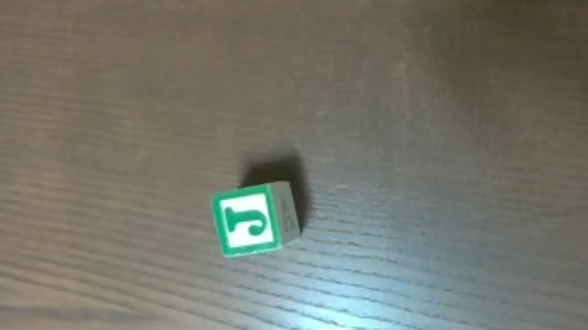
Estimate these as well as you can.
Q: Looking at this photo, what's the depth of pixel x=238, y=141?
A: 28.6 centimetres.
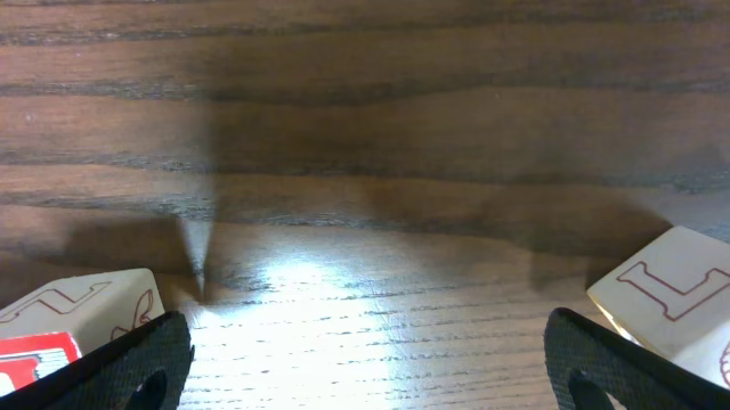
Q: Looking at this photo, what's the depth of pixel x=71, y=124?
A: 9.5 centimetres.
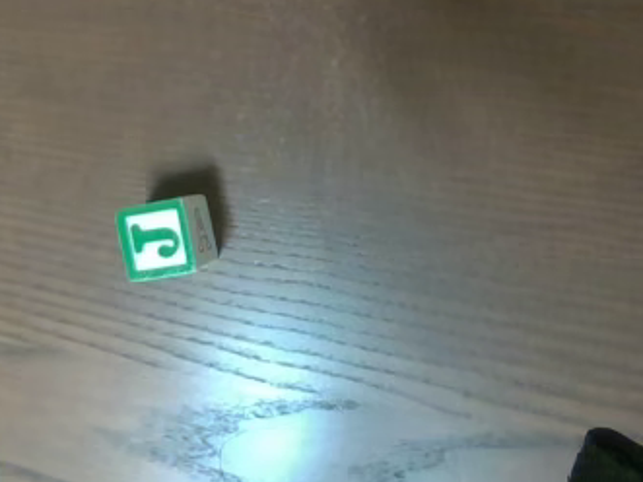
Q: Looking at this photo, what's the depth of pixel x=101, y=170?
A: 27.7 centimetres.
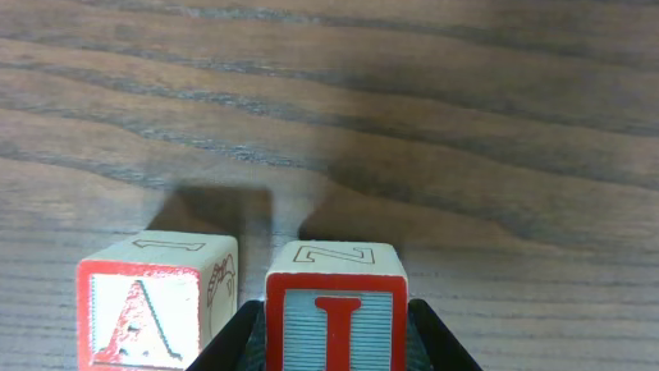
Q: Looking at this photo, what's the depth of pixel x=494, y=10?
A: 11.2 centimetres.
